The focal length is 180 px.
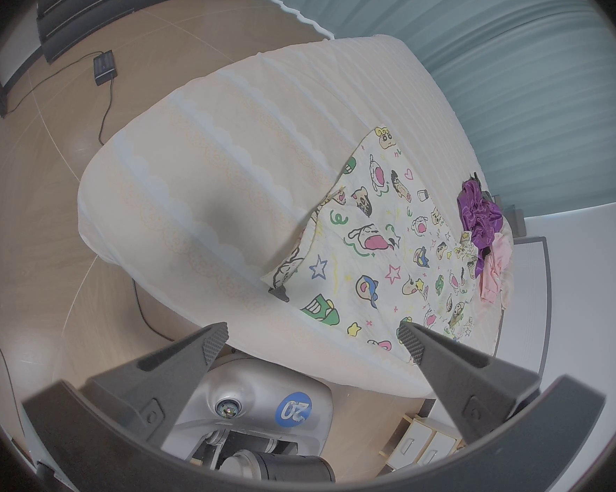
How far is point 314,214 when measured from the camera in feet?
0.607

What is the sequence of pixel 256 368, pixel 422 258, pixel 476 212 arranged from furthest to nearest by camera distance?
pixel 476 212
pixel 256 368
pixel 422 258

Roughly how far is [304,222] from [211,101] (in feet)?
0.561

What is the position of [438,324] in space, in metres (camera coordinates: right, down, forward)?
(0.262, 0.161, 0.300)

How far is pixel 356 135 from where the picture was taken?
25.2 cm

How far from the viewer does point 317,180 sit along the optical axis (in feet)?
0.670

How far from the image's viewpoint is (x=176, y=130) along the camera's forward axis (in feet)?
0.430

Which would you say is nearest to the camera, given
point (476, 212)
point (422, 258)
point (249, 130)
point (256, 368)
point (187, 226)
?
point (187, 226)

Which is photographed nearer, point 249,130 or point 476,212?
point 249,130

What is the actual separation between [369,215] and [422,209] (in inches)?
6.51

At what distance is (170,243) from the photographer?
12.9cm

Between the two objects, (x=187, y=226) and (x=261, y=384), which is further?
(x=261, y=384)

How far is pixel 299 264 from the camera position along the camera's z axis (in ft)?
0.509

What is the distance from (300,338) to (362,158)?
0.250 metres

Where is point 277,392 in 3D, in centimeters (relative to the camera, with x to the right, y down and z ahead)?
(-6.7, 31.7, 32.9)

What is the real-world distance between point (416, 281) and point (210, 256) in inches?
11.53

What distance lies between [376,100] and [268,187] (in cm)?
33.9

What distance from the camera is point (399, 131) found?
327mm

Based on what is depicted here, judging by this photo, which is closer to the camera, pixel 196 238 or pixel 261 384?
pixel 196 238

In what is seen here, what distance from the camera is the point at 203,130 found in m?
0.144

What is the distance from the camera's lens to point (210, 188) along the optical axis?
0.146m

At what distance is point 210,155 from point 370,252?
0.197m

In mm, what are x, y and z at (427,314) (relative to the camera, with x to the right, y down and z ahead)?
(208, 124, 274)
